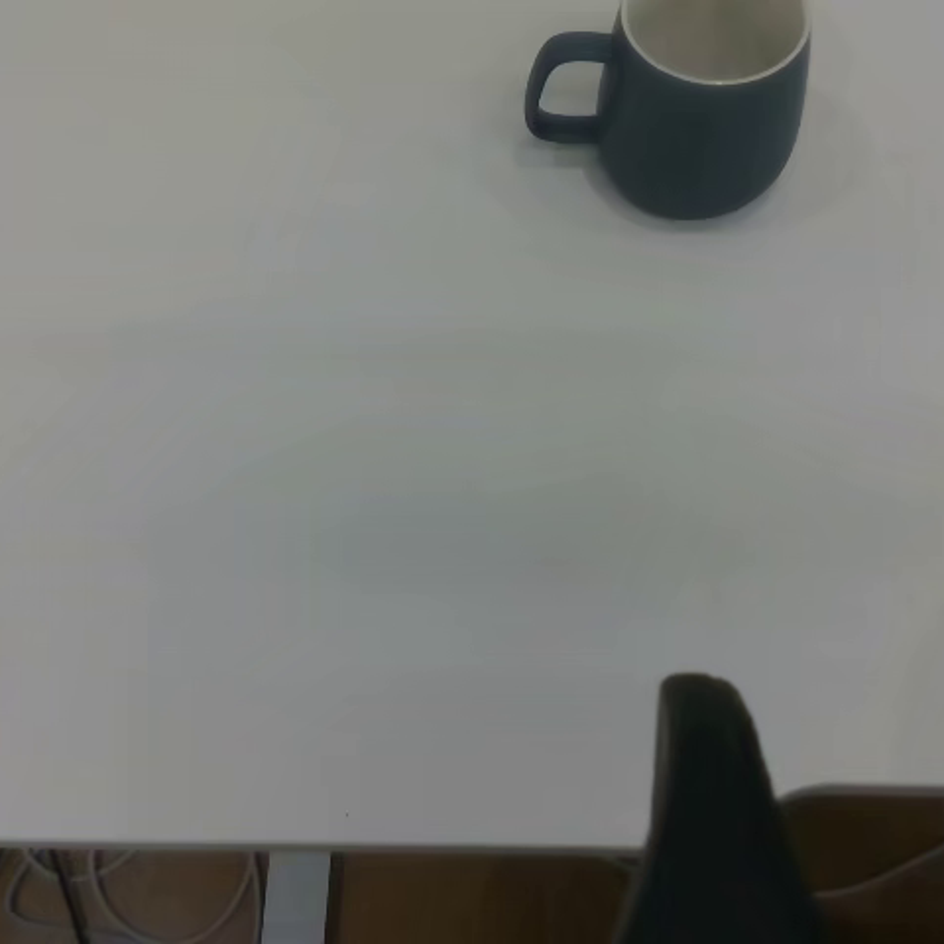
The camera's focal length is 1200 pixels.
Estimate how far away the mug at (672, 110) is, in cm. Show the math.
Actual size ~ 12.5 cm
Edge pixels: (526, 110), (801, 110)
Size in the image = 801 - 526 = 275 px
Depth = focal length * actual size / size in the image = 1200 * 12.5 / 275 = 54.5 cm
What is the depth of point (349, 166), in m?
0.57
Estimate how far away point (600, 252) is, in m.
0.55
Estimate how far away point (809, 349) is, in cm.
52.7
